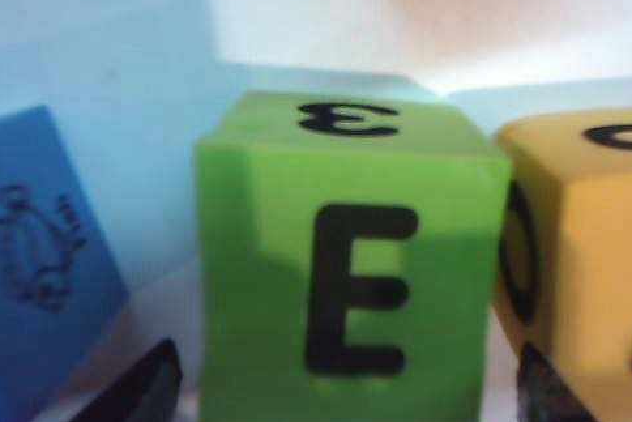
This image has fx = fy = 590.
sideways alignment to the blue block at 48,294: left 2.4 in
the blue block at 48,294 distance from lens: 4.6 in
